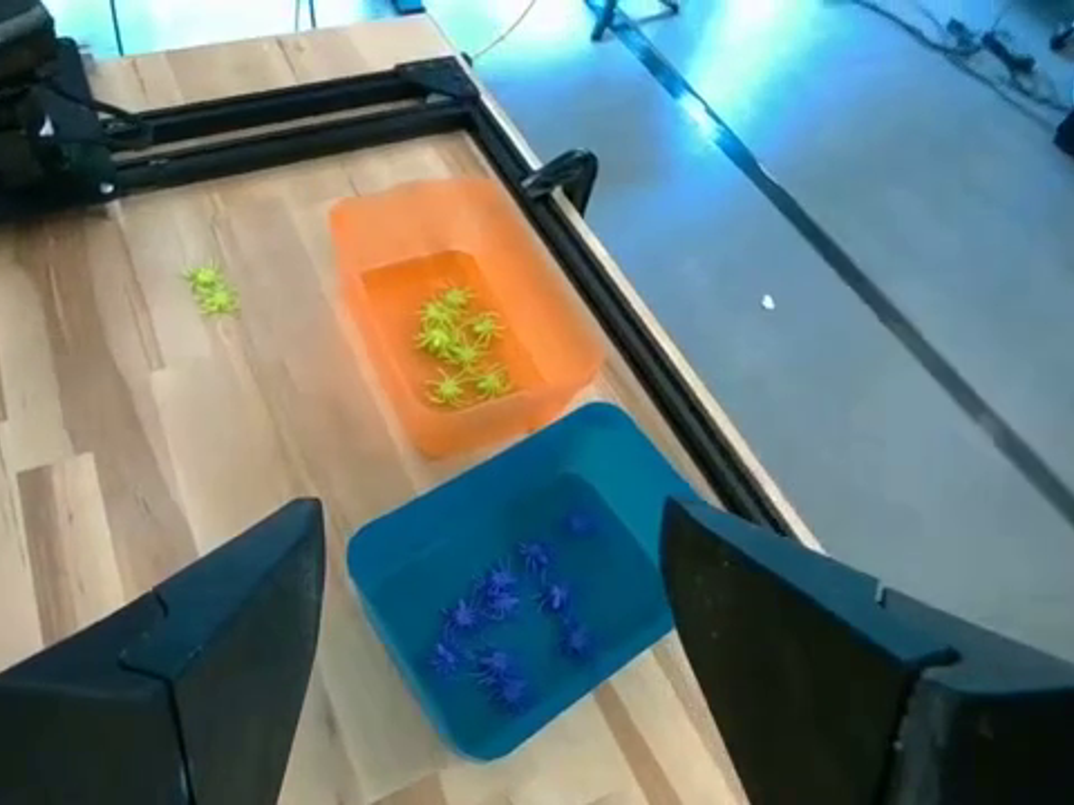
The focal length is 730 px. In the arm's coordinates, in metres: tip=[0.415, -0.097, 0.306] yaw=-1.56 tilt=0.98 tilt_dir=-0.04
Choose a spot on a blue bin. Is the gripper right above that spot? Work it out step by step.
Blue bin: at (571, 493)
Where the gripper would land: (406, 798)
Error right in the image: about 0.101 m
Error up in the image: about 0.174 m
Image right, in the arm's axes = (cos(yaw), sin(yaw)) = (cos(-1.56), sin(-1.56)) = (0.011, -1.000)
Image up, in the arm's axes = (-sin(yaw), cos(yaw)) = (1.000, 0.011)
Move = error right * image right + error up * image up = 0.101 * (0.011, -1.000) + 0.174 * (1.000, 0.011) = (0.175, -0.099) m
New position = tip + move = (0.415, -0.097) + (0.175, -0.099) = (0.590, -0.196) m
Distance to move = sqrt(0.175^2 + (-0.099)^2) = 0.201 m
Lined up (within 0.02 m)? 0.201 >= 0.02, so no
